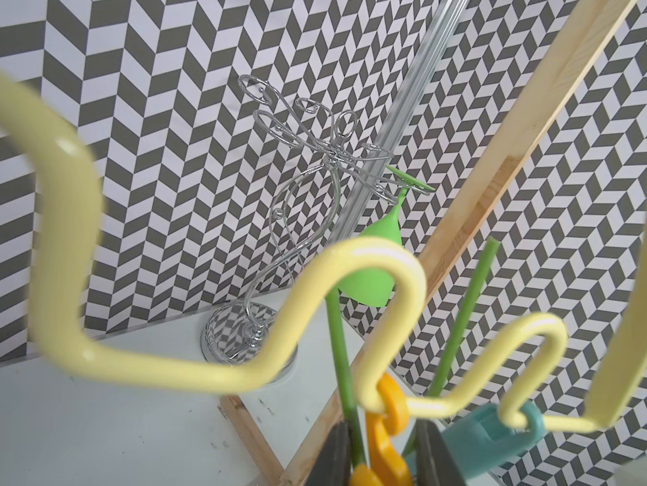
1. Which one is more distant from the lens: the spot at [258, 175] or the spot at [196, 36]? Reply in plain English.
The spot at [258, 175], by depth.
2. Of the spot at [97, 293] and the spot at [227, 2], which is a longer way from the camera? Reply in plain English.
The spot at [97, 293] is the farther one.
3. Estimate, in the real 3D scene, the distance from the spot at [509, 151] to the spot at [196, 36]. Reply in plain English.
Straight line: 0.301 meters.
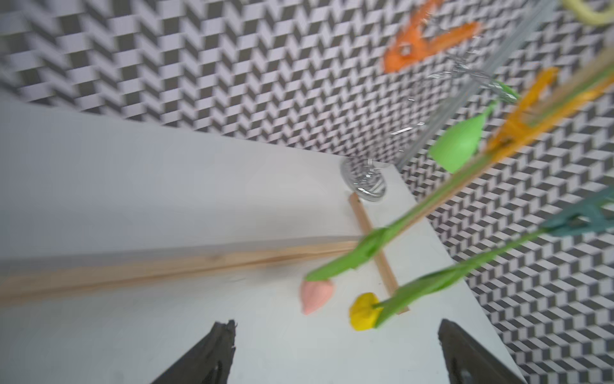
4. Which one is more distant from the lens: the spot at [125, 251] or the spot at [422, 99]? Reply in plain English.
The spot at [422, 99], by depth.
5. Of the spot at [538, 192] and the spot at [255, 16], which is a longer way from the camera? Reply in plain English.
The spot at [538, 192] is the farther one.
6. Estimate, in the real 3D scene, the distance from the spot at [422, 99] to the spot at [538, 192]. Reply in plain English.
Straight line: 0.354 meters.
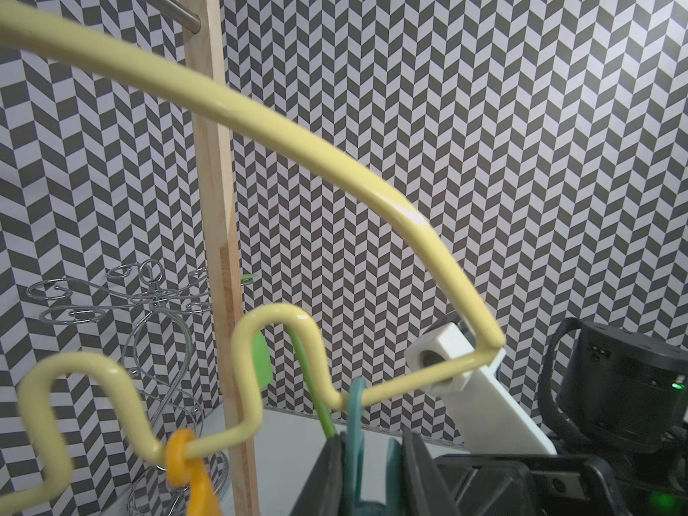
7. Which one is more distant from the lens: the spot at [181, 133] or the spot at [88, 439]? Reply in plain English.
The spot at [181, 133], by depth.
8. Of the spot at [105, 478] and the spot at [537, 337], which is a longer way from the camera? Reply in plain English.
The spot at [537, 337] is the farther one.
9. Estimate, in the real 3D scene, the distance from the spot at [419, 313] to the spot at [422, 50]. Reply in plain English.
Straight line: 0.449 meters.
